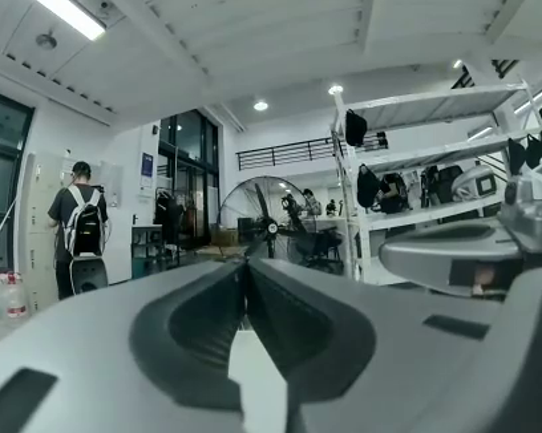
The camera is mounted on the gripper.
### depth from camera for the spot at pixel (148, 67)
158.1cm.

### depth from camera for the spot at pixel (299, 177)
732.6cm.

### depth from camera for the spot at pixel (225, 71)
194.2cm.

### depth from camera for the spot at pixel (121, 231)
236.5cm.

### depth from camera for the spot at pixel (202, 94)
208.1cm.

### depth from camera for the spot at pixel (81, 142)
196.5cm.

